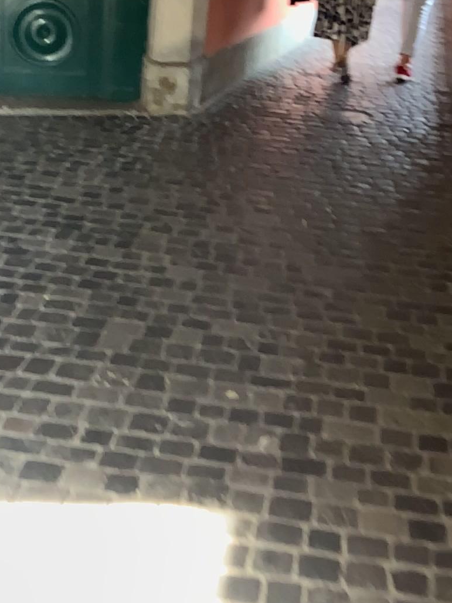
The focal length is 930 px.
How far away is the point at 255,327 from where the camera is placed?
10.2ft

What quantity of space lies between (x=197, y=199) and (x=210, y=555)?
220 centimetres

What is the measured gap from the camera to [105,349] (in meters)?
2.91

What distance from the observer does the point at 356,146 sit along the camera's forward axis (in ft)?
15.9

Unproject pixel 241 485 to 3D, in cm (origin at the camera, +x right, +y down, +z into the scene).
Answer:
(4, 45, 235)

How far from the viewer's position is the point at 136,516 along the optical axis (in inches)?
87.5

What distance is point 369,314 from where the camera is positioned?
3241mm

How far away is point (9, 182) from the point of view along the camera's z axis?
13.5 ft

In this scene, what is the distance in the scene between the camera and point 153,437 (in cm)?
251

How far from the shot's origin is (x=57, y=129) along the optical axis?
16.0ft

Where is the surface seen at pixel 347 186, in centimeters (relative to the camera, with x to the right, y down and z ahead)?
(57, -54, 433)

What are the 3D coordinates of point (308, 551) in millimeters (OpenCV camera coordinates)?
(186, 559, 2165)

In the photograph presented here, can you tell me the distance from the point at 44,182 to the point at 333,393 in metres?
1.96

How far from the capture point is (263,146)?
15.7ft
